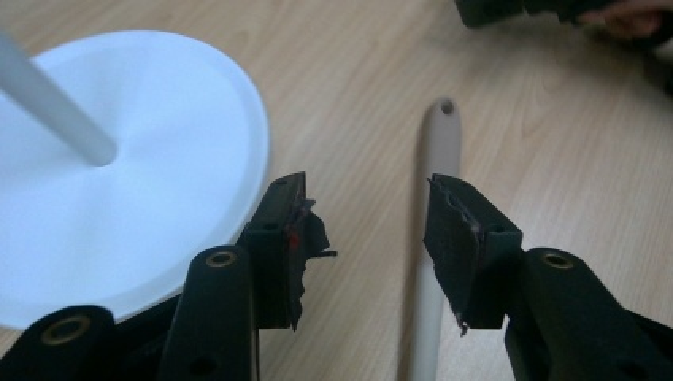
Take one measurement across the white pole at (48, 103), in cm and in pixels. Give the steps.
Actual size ≈ 1.8 cm
Edges: (36, 116), (60, 92)
Apparent size = √((60 − 36)² + (116 − 92)²) = 34 px
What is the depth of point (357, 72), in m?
0.258
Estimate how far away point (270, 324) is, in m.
0.080
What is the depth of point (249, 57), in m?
0.264
